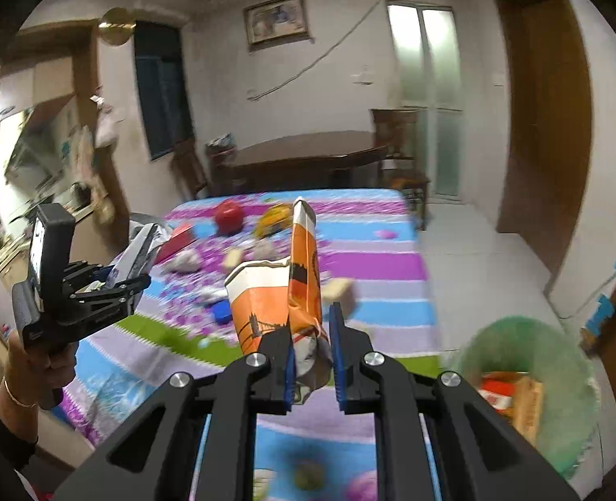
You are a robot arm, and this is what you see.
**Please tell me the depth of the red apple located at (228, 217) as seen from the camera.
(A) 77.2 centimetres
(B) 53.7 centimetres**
B

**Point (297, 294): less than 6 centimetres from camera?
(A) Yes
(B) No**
B

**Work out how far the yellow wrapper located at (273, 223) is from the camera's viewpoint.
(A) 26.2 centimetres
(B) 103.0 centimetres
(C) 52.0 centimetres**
C

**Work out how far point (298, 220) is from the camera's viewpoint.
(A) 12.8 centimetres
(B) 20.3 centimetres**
A

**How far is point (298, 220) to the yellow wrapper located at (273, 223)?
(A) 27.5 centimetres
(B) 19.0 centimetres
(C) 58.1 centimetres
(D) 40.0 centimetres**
D

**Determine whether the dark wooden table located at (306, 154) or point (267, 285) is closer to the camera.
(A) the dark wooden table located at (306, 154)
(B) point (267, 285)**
B

